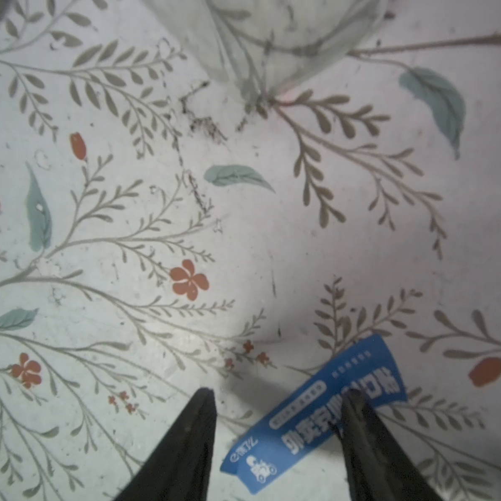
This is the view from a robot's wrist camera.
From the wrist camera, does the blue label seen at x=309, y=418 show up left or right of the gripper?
right
